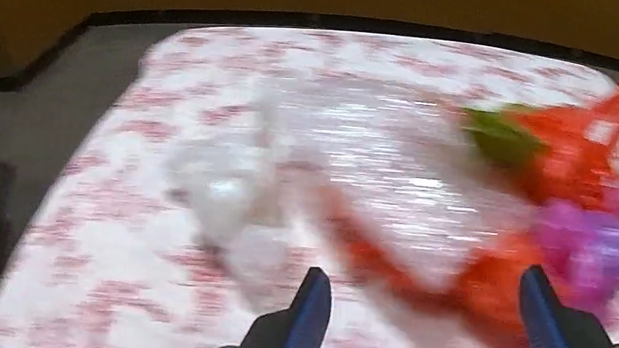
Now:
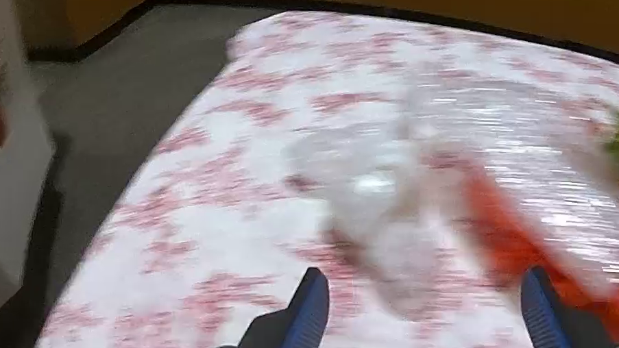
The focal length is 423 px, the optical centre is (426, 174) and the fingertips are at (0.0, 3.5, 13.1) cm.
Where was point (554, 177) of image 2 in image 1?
[397, 172]
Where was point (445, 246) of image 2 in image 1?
[303, 245]
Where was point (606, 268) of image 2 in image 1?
[438, 260]
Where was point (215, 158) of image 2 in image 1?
[110, 177]
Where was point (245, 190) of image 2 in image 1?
[133, 204]
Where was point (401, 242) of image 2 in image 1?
[251, 243]
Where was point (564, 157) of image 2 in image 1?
[415, 151]
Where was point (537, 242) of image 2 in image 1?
[370, 236]
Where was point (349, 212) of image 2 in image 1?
[208, 218]
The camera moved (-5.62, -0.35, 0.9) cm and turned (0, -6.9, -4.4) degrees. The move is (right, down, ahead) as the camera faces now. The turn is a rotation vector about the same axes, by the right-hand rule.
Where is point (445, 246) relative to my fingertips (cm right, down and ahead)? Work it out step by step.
In image 1: (303, 245)
Lens distortion: small
Without the rotation = (303, 245) rotated by (0, 6.9, 4.4) degrees = (352, 236)
Shift in x = 352 - 445 = -93 px
Pixels from centre = 352 - 426 = -74 px
Depth = (focal length * move right - pixels from centre * move ahead) / shift = (423 * (-5.62) - (-74) * 0.9) / (-93) = (-2377.26 - (-66.6)) / (-93) = -2310.66 / (-93) = 24.8 cm
Right of the camera = (x - centre x) * depth / focal length = (445 - 426) * 24.8 / 423 = 1.1 cm
Down from the camera = (y - centre y) * depth / focal length = (246 - 174) * 24.8 / 423 = 4.2 cm
From the fingertips = (right, down, depth) - fingertips = (1.1, 4.2, 24.8) - (0.0, 3.5, 13.1) = (1.1, 0.7, 11.7) cm
Would the fingertips close on that exact spot? no
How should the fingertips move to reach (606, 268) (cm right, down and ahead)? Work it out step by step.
In image 1: (438, 260)
Lens distortion: too large to triangulate
Depth by eye ≈ 17.7 cm
Right of the camera ≈ 8.2 cm
Down from the camera ≈ 4.3 cm
From the fingertips = (right, down, depth) - fingertips = (8.2, 4.3, 17.7) - (0.0, 3.5, 13.1) = (8.2, 0.8, 4.6) cm
Would the fingertips close on that exact spot? no
